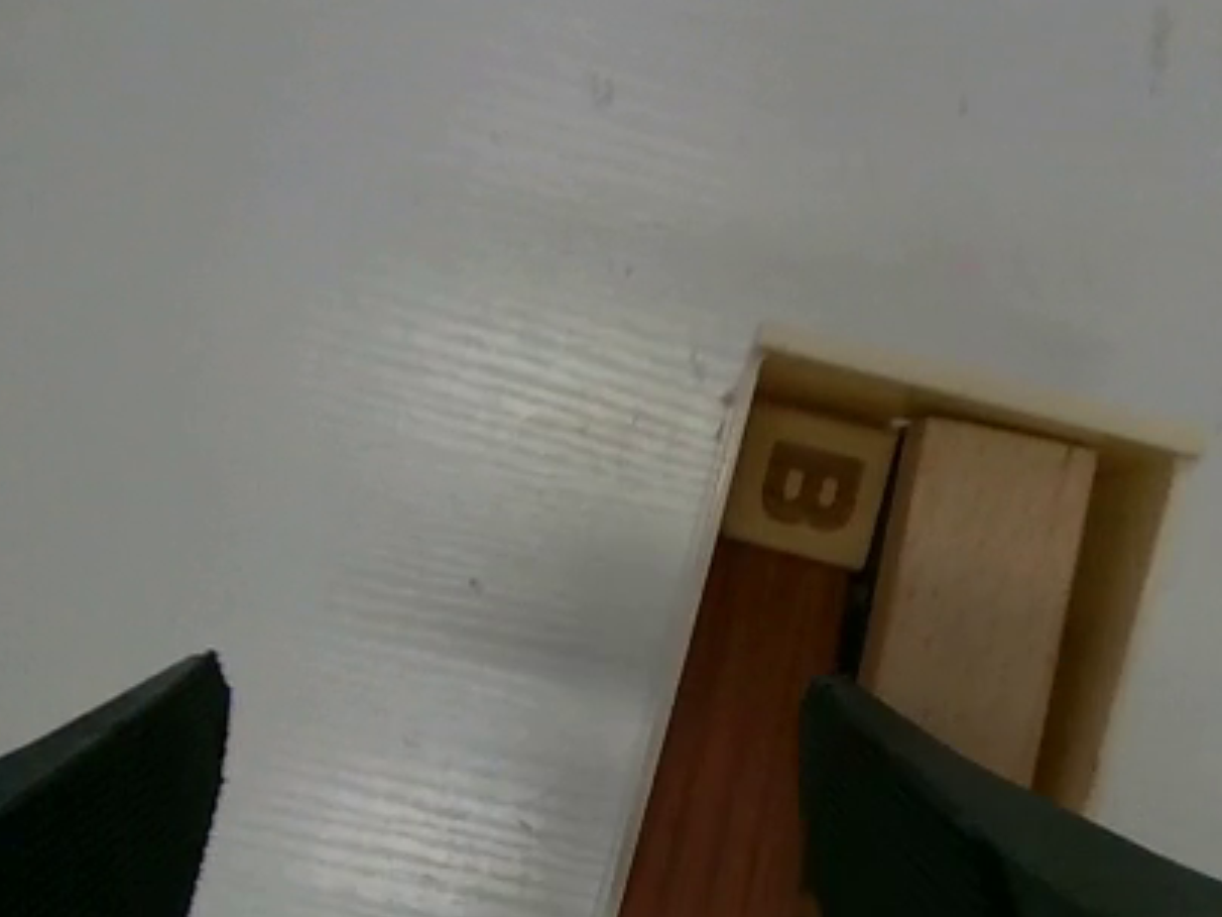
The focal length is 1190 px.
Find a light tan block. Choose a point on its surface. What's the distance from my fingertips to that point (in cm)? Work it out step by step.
Where the fingertips would meet: pixel (504, 678), depth ≈ 14.9 cm
Light tan block: pixel (809, 485), depth ≈ 22.6 cm
Ahead = object depth − fingertip depth = 22.6 − 14.9 = 7.7 cm
Right of the fingertips ≈ 5.5 cm
Down from the fingertips ≈ -2.8 cm
Distance = √(ahead² + right² + down²) = √(7.7² + 5.5² + (-2.8)²) = 9.9 cm
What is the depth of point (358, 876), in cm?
27.3
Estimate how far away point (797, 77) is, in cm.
26.2
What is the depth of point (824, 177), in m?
0.262
